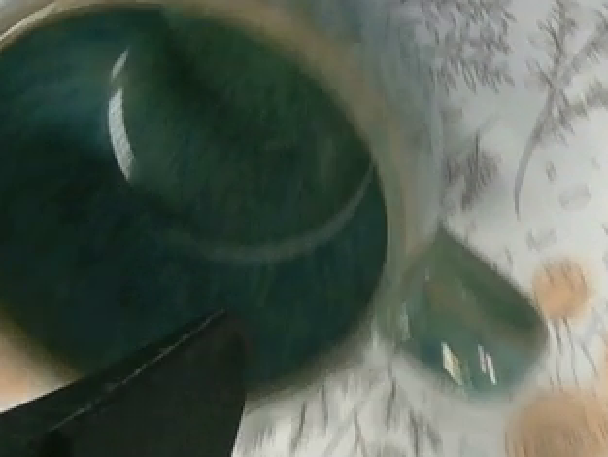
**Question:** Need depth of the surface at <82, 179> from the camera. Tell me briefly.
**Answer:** 23.7 centimetres, roughly.

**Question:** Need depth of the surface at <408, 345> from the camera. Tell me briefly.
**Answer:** 26.3 centimetres, roughly.

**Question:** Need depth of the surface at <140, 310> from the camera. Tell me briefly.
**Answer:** 21.9 centimetres, roughly.

